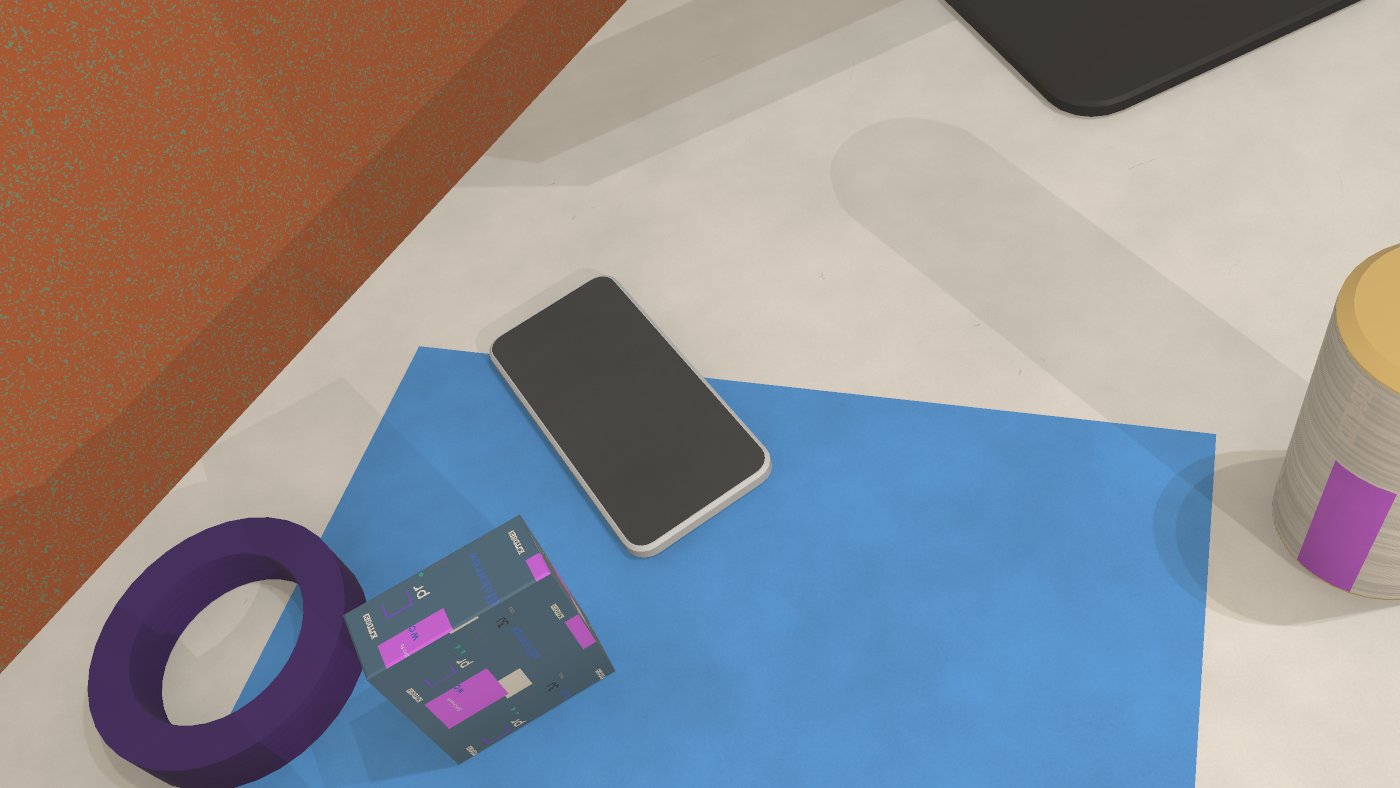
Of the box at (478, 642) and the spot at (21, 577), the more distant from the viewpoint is the spot at (21, 577).
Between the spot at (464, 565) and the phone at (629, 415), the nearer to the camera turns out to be the spot at (464, 565).
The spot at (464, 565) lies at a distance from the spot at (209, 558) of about 16.6cm.
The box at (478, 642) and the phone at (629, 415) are 15.0cm apart.
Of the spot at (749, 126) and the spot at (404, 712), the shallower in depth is the spot at (404, 712).
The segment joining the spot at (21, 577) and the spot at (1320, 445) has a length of 66.6cm.
